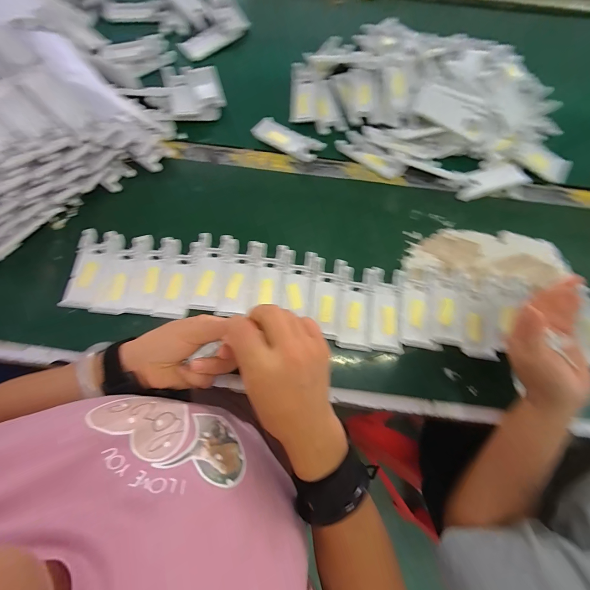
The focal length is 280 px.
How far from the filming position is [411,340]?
343 mm

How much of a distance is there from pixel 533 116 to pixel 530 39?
0.27m

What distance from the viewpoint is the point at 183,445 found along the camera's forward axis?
226 millimetres

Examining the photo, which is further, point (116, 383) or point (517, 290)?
point (517, 290)

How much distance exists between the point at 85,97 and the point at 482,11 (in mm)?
721

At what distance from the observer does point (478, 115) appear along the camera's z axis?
1.367ft

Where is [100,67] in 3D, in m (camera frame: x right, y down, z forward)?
(-0.315, -0.369, 0.449)

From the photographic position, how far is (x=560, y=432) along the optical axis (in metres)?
0.29

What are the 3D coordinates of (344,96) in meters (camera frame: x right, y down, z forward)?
(0.084, -0.340, 0.475)

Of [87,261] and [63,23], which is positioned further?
[63,23]

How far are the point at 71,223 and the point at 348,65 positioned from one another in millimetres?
504

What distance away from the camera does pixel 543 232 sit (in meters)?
0.43

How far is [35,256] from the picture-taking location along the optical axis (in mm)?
391

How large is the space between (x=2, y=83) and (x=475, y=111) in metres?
0.64

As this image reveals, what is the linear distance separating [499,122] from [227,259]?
0.46 m

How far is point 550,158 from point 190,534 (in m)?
0.64

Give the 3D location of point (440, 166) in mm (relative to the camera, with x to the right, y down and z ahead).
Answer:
(223, -198, 425)

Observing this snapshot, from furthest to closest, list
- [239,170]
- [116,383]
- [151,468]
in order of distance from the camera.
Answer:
1. [239,170]
2. [116,383]
3. [151,468]

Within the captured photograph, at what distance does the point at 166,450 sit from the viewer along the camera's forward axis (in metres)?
0.22

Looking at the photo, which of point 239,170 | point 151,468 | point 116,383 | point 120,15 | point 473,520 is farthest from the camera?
point 120,15

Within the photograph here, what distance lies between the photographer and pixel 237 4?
1.752ft

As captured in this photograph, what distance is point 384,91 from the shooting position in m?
0.43

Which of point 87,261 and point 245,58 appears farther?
point 245,58
